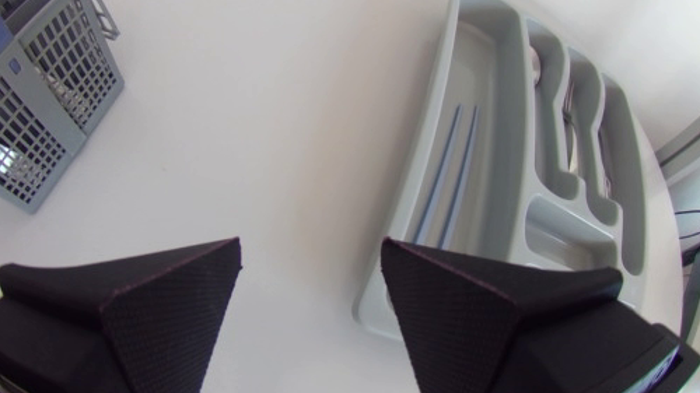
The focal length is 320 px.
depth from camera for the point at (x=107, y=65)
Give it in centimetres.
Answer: 17.4
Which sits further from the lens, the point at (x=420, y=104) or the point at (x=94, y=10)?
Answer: point at (x=420, y=104)
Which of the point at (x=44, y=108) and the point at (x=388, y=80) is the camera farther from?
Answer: point at (x=388, y=80)
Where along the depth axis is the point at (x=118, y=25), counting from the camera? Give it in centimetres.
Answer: 23.3
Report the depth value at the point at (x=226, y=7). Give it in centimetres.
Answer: 26.8
